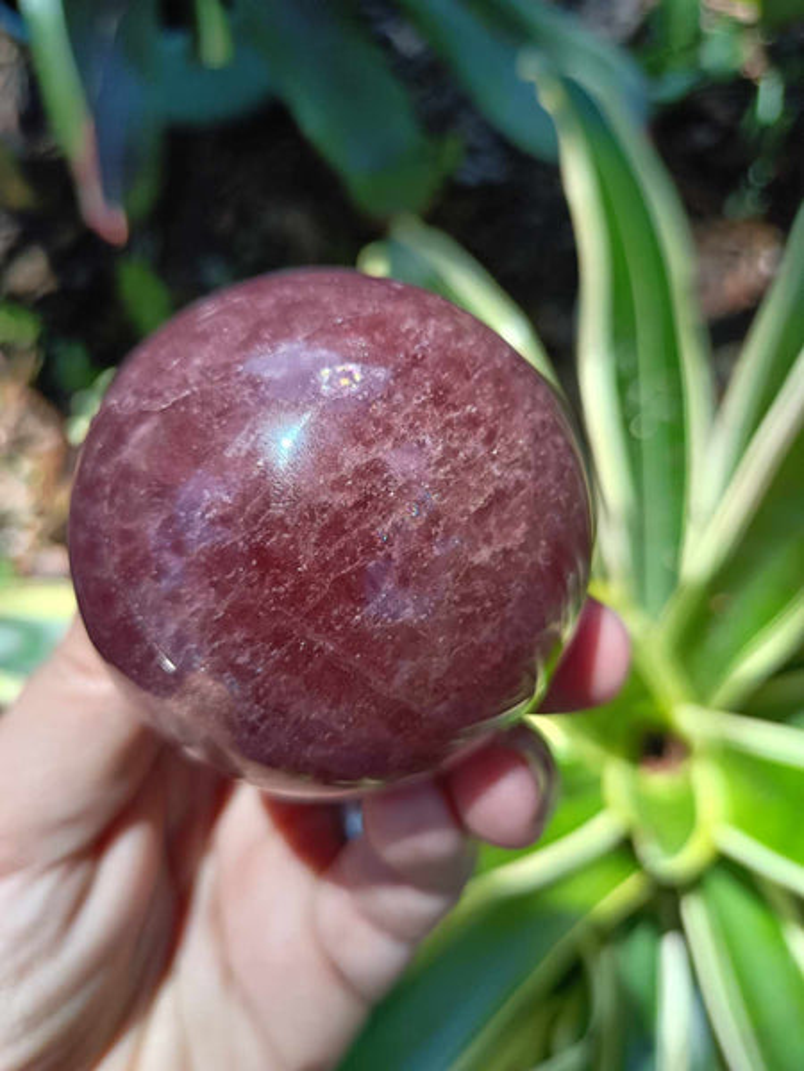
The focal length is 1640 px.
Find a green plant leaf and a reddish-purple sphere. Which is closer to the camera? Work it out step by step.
Green plant leaf: pixel (633, 338), depth ≈ 36.5 cm
Reddish-purple sphere: pixel (327, 531), depth ≈ 23.0 cm
Compare the depths: 23.0 < 36.5
Answer: reddish-purple sphere
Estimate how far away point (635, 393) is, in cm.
36.9
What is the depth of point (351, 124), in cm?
39.4
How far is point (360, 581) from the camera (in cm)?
23.1
